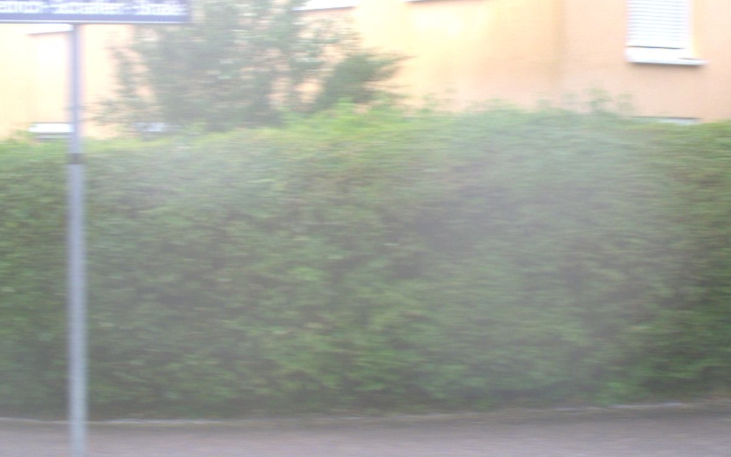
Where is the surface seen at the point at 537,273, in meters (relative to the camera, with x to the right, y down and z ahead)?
(1.20, 0.31, 14.84)

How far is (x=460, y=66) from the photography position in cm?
2270

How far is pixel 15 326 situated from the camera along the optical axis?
1731cm

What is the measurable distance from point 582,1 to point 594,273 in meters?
6.83

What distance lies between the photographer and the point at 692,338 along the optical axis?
49.4 ft

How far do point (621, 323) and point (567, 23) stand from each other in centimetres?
671

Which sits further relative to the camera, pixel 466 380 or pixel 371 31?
pixel 371 31

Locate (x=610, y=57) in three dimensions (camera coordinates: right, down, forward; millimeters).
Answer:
(2463, -1706, 21484)

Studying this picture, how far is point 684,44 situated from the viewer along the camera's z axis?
22.4 meters

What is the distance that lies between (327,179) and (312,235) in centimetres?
42

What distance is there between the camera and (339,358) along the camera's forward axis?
50.7ft

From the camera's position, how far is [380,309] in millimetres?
15418

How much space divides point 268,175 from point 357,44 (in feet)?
16.0

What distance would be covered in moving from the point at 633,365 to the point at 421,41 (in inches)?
334

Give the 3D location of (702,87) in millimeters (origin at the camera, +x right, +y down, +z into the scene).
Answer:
(3495, -1461, 22248)

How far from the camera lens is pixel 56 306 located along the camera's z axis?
1688 cm

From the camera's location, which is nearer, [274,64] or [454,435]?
[454,435]

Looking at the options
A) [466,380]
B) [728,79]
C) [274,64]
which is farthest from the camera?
[728,79]

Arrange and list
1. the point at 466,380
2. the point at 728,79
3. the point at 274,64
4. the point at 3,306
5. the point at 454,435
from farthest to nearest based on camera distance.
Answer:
1. the point at 728,79
2. the point at 274,64
3. the point at 3,306
4. the point at 466,380
5. the point at 454,435

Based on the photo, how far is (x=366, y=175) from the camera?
15.4 meters

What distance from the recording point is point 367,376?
15.4 metres

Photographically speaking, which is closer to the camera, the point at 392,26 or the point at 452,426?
the point at 452,426

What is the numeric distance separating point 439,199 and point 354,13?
9424mm
